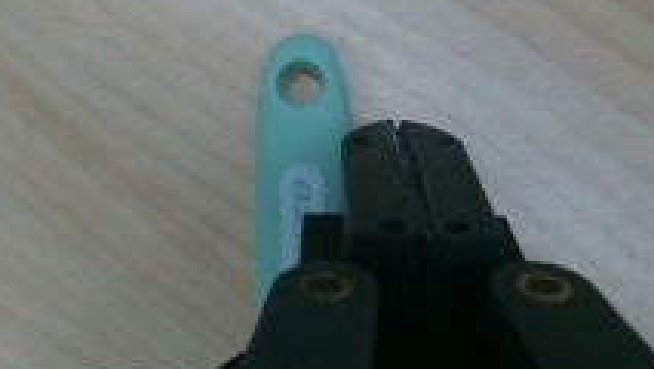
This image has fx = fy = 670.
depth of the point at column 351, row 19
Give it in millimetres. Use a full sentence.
The point at column 351, row 19 lies at roughly 119 millimetres from the camera.
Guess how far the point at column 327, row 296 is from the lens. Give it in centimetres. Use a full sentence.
The distance between the lens and the point at column 327, row 296 is 7.0 centimetres.
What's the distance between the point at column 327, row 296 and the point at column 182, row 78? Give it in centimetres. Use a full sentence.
The point at column 182, row 78 lies at a distance from the point at column 327, row 296 of about 6.5 centimetres.
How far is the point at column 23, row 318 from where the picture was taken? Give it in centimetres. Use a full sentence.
Looking through the camera, the point at column 23, row 318 is about 12.1 centimetres away.
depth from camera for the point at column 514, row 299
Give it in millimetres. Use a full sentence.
The estimated depth of the point at column 514, row 299 from the camera is 70 millimetres.
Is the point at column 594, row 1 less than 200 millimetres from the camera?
Yes
